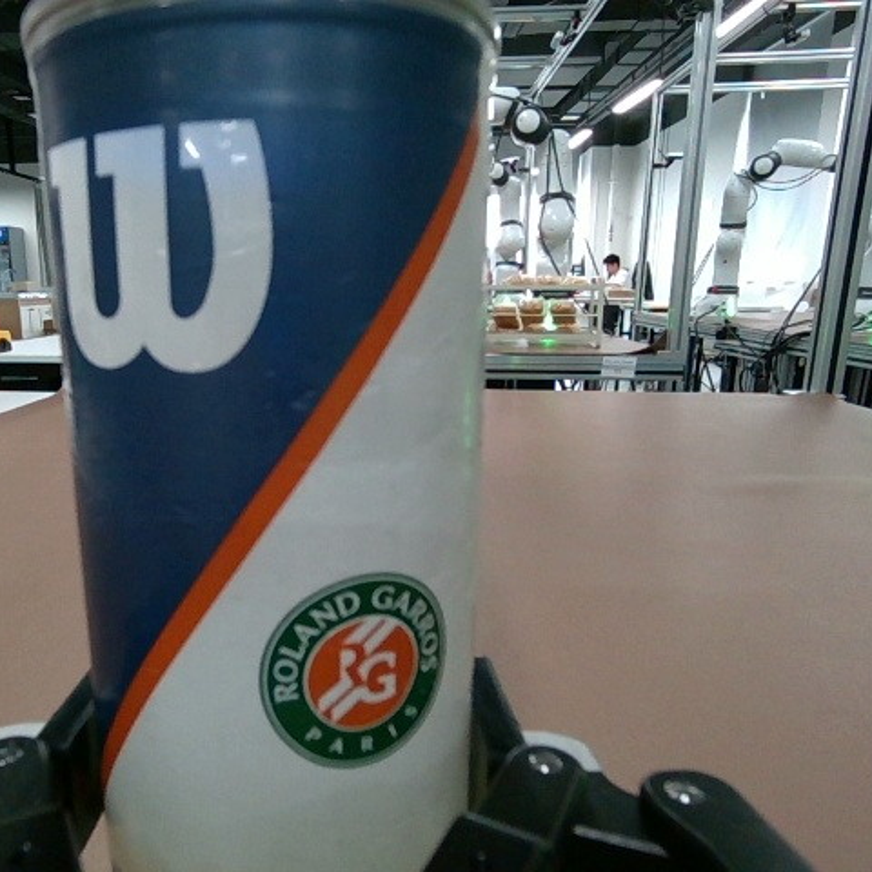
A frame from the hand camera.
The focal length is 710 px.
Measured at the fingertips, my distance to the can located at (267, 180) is 121 mm.
